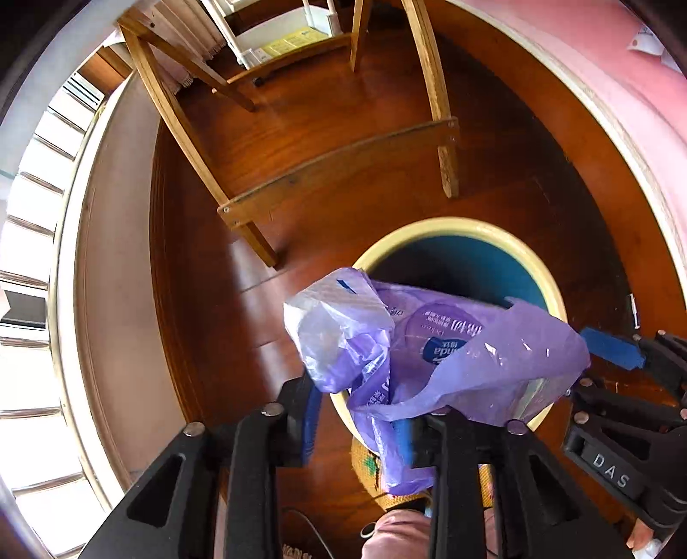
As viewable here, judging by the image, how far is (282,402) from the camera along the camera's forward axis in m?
0.083

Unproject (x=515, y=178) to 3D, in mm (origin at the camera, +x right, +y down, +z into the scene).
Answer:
(356, -256, 463)

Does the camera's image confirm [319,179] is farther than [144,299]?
No

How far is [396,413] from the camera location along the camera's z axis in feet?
0.263

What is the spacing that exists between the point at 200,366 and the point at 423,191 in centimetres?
61.2

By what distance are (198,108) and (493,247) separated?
3.275 feet

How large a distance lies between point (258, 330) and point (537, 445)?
0.516 metres

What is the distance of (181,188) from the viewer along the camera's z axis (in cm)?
58.5

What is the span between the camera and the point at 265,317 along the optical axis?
0.505 metres

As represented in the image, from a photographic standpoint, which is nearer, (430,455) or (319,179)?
(430,455)

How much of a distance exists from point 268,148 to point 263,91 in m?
0.275

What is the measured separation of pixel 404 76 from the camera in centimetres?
54.9

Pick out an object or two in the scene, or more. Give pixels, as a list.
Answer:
- purple plastic bag [451,357]

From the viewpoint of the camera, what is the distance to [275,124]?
569 mm

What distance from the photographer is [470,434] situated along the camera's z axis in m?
0.064

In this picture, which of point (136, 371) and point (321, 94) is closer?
point (136, 371)

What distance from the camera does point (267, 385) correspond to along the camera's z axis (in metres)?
0.492

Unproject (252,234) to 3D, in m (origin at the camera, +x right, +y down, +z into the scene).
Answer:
(-0.176, -0.103, 0.423)
